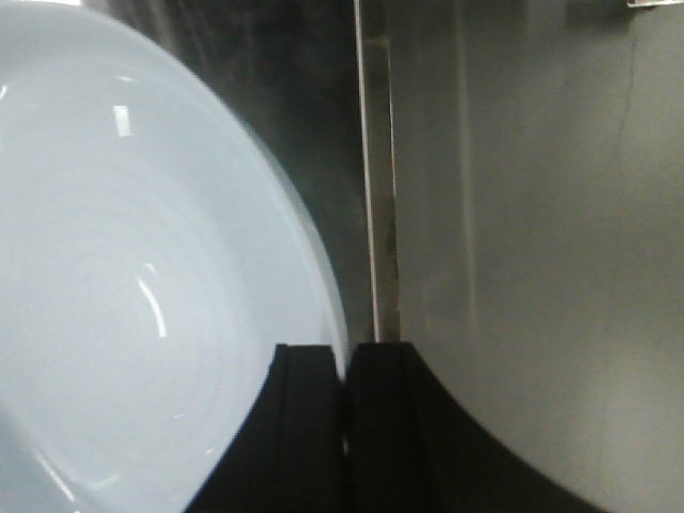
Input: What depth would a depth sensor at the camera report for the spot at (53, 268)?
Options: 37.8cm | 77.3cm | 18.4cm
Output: 18.4cm
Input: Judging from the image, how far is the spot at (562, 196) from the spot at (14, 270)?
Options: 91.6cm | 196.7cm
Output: 91.6cm
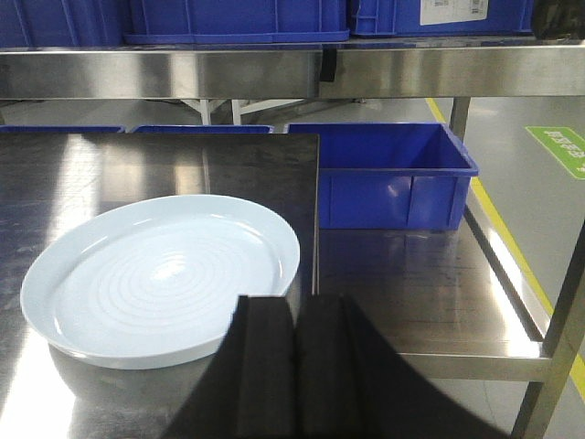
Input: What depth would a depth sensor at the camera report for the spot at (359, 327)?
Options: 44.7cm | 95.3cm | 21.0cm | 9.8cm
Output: 9.8cm
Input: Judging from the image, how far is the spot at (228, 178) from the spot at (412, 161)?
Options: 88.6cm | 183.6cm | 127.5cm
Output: 88.6cm
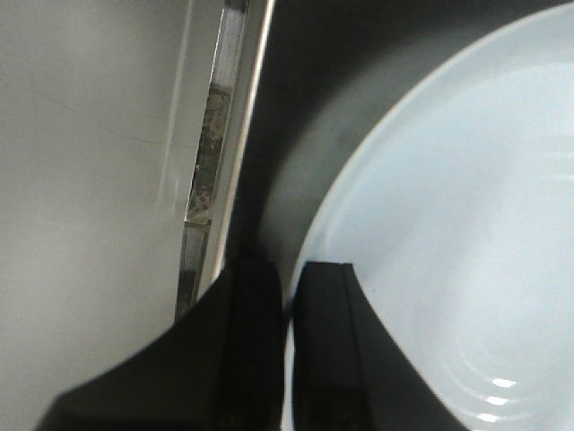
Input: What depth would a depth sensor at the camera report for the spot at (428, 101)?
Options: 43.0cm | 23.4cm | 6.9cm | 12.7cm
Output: 12.7cm
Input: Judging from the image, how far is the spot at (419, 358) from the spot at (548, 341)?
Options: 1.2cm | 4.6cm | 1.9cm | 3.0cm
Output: 4.6cm
